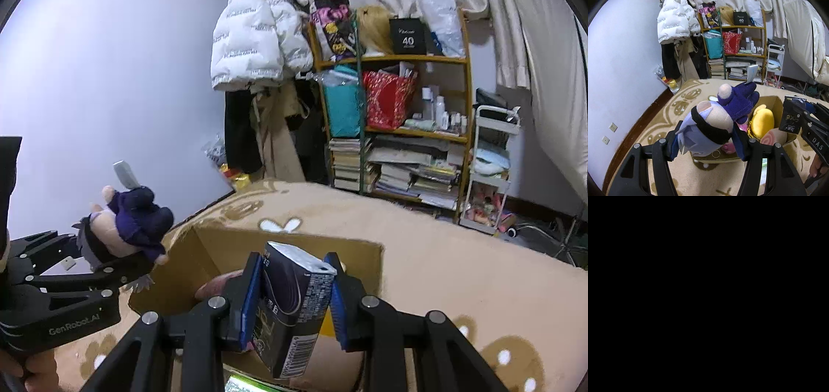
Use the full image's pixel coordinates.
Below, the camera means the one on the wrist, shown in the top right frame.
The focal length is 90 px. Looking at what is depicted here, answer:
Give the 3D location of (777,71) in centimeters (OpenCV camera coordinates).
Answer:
(79.4, -30.5, 78.9)

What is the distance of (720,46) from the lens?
870 millimetres

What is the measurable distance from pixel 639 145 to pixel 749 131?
0.912ft

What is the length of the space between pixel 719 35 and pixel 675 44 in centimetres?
47.1

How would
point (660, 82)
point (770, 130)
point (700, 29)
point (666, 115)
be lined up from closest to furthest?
point (770, 130) < point (666, 115) < point (700, 29) < point (660, 82)

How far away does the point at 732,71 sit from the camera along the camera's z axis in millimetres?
1075

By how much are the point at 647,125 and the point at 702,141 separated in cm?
43.4

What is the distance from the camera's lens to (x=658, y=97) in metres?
1.159

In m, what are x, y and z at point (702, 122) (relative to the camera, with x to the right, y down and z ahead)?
(-0.004, 0.020, 0.075)

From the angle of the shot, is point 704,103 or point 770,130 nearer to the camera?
point 704,103

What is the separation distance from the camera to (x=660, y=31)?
56.7cm

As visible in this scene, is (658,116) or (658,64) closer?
(658,116)

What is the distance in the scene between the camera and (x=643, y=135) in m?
0.334

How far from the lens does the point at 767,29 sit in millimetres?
732

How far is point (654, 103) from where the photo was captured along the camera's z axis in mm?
1102

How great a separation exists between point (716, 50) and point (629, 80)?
1.018 meters

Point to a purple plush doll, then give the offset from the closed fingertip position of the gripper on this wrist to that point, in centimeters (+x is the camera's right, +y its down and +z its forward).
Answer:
(716, 120), offset (0.8, -1.6, -5.2)

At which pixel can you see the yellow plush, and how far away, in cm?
[762,122], 22.3 cm

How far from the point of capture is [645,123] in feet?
3.220
